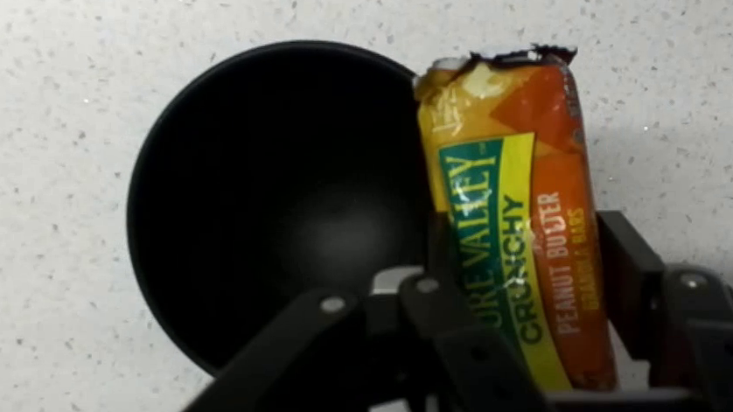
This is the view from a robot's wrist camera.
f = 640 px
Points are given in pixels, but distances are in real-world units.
Q1. Tell me the distance between the point at 42,195 and the point at 351,20. A rough figure will do.
A1. ~15 cm.

Q2. Looking at this photo, what's the depth of the point at 568,227? A rough figure will do.
A2. ~15 cm.

Q3. Give a pixel on the packet, and its distance along the optical axis in cm. Don't guess: give null if it isn't shown.
A3. 512,217, 16 cm

